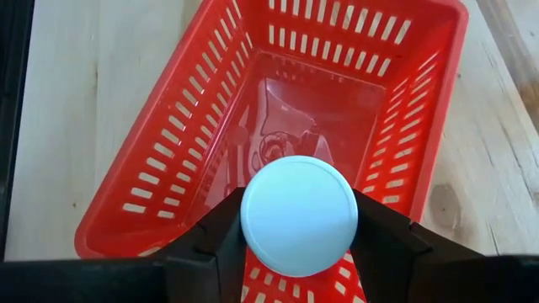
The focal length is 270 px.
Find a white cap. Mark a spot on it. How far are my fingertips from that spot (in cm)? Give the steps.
Where the fingertips would meet: at (300, 198), depth ≈ 10.9 cm
White cap: at (298, 211), depth ≈ 8.4 cm
Forward = object depth - fingertip depth = 8.4 - 10.9 = -2.5 cm
Right of the fingertips ≈ -0.3 cm
Down from the fingertips ≈ 0.0 cm
Straight-line distance = √(forward² + right² + down²) = √((-2.5)² + (-0.3)² + 0.0²) = 2.5 cm
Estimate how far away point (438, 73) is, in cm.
11.2
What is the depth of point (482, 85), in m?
0.167
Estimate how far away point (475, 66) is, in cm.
17.0
